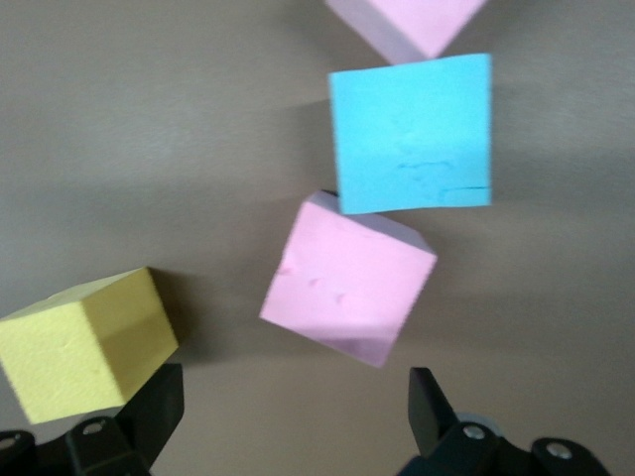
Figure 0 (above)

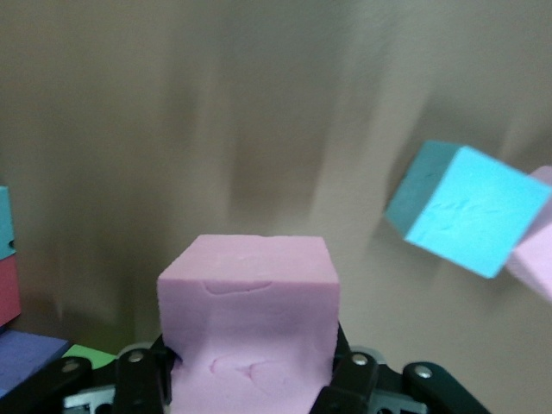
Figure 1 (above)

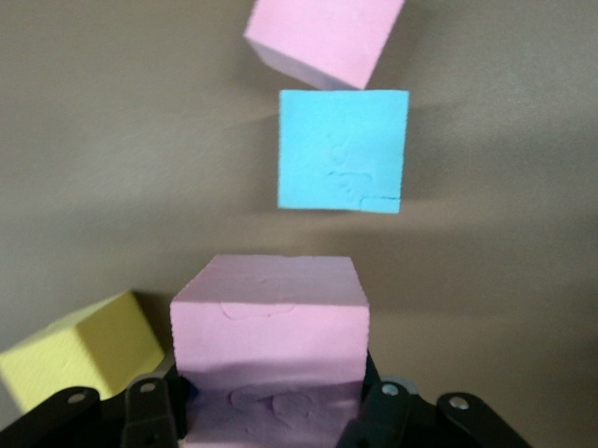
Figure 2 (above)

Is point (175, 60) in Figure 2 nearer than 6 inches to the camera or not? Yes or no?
no

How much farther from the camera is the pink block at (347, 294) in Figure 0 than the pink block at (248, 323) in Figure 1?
2.3 inches

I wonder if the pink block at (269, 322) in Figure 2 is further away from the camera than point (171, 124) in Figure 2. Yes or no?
no

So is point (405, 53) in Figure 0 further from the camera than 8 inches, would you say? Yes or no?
no

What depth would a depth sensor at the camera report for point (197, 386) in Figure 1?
4.7 inches

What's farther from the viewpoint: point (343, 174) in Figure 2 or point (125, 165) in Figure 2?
point (125, 165) in Figure 2

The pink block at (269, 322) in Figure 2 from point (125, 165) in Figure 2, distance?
7.5 inches

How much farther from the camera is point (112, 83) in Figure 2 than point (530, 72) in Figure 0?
1.7 inches

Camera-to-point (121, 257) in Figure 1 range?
11.0 inches

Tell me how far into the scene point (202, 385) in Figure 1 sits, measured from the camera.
4.7 inches

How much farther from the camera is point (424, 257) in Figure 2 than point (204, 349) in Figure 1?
4.9 inches

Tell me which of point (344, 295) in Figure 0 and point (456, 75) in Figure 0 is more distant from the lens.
point (344, 295) in Figure 0

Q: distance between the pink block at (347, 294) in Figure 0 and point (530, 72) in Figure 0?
5.9 inches

